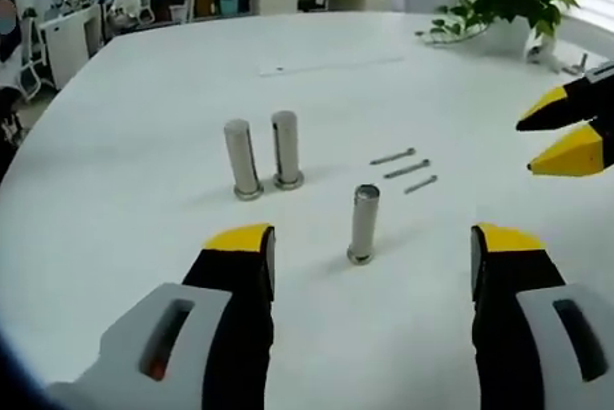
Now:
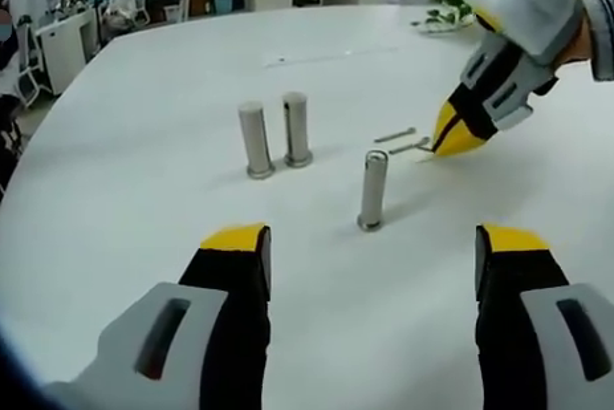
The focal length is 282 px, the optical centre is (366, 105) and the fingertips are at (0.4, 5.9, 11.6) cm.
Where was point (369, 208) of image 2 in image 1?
[359, 242]
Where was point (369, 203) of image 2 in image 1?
[359, 236]
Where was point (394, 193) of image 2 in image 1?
[387, 223]
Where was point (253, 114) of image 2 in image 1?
[239, 134]
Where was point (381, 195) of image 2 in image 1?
[371, 229]
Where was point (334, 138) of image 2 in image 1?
[328, 158]
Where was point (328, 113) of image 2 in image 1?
[323, 130]
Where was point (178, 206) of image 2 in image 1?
[163, 223]
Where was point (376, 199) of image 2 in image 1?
[366, 233]
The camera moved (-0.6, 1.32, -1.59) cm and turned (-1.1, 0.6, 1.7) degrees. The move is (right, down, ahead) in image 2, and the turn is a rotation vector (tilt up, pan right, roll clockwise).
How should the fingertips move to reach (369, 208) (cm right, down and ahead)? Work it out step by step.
In image 1: (359, 242)
Lens distortion: too large to triangulate
Depth ~ 18.1 cm
Right of the camera ~ 0.2 cm
Down from the camera ~ 7.0 cm
Offset = (right, down, depth) - fingertips = (0.2, 7.0, 18.1) - (0.4, 5.9, 11.6) = (-0.2, 1.1, 6.5) cm
Between the fingers? no
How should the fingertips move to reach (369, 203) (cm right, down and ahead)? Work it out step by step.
In image 1: (359, 236)
Lens distortion: too large to triangulate
Depth ~ 17.9 cm
Right of the camera ~ 0.2 cm
Down from the camera ~ 6.5 cm
Offset = (right, down, depth) - fingertips = (0.2, 6.5, 17.9) - (0.4, 5.9, 11.6) = (-0.2, 0.6, 6.3) cm
Between the fingers? no
